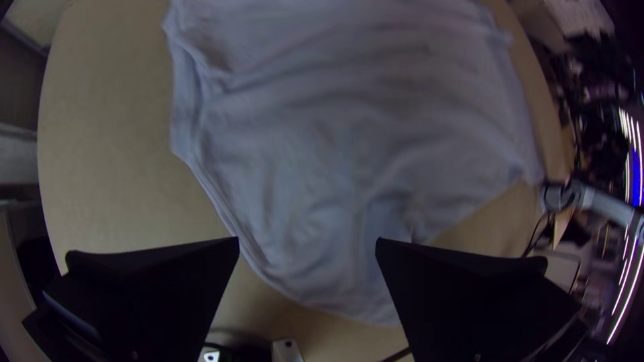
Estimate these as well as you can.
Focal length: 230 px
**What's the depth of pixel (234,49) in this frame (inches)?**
8.5 inches

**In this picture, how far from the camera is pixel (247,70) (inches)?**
8.6 inches

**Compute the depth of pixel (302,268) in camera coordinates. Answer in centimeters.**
22.3 centimeters

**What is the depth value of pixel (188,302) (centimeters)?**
6.2 centimeters

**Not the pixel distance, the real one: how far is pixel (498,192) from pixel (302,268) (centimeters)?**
32.6 centimeters

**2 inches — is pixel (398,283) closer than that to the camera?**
No

